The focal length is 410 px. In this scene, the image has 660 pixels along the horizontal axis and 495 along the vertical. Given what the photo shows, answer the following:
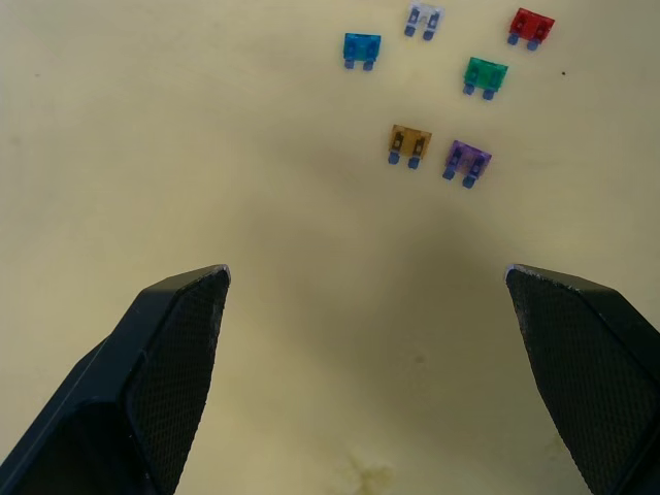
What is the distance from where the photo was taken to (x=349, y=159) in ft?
0.629

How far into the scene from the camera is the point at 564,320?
7.9 cm

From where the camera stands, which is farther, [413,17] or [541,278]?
[413,17]

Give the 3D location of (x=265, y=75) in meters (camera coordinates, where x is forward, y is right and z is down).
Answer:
(0.206, -0.033, -0.088)

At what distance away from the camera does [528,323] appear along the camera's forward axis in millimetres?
93

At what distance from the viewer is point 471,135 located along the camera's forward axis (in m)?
0.188

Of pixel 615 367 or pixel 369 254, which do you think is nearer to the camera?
pixel 615 367

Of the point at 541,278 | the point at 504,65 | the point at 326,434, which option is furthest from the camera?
the point at 504,65

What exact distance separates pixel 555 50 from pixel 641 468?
195 mm

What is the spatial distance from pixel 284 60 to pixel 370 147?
0.067 meters

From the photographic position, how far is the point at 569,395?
0.076 meters

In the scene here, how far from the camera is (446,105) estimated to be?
0.193m

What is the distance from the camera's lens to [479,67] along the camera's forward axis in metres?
0.192

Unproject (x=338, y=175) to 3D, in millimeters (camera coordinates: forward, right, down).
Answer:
(190, 4, -34)

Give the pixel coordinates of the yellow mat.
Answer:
[308, 339]

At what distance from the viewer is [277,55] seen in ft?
0.682

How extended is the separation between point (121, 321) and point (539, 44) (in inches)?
8.61

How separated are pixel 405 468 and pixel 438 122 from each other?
14.9cm
